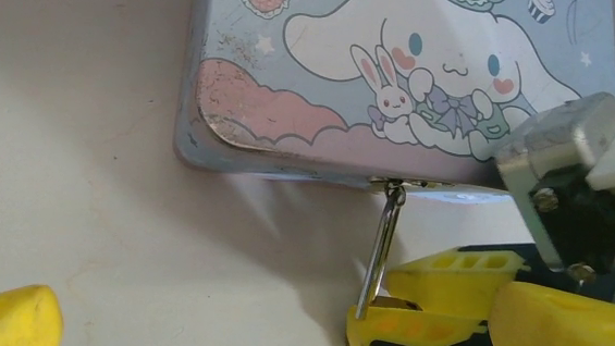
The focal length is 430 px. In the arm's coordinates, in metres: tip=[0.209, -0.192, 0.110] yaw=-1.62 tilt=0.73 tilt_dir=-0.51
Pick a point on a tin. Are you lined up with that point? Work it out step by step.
Tin: pixel (354, 17)
Going straight down, the gripper lands at: (191, 271)
Gap right in the picture ≈ 0.038 m
Gap up in the picture ≈ 0.085 m
Picture right, in the arm's axes = (cos(yaw), sin(yaw)) = (cos(-1.62), sin(-1.62)) = (-0.049, -0.999)
Picture up, in the arm's axes = (-sin(yaw), cos(yaw)) = (0.999, -0.049)
Move = gap right × picture right + gap up × picture up = 0.038 × (-0.049, -0.999) + 0.085 × (0.999, -0.049) = (0.083, -0.042) m
New position = tip + move = (0.209, -0.192) + (0.083, -0.042) = (0.292, -0.234) m
Distance to move = √(0.083² + (-0.042)²) = 0.093 m
Lined up (within 0.02 m)? 0.093 ≥ 0.02, so no
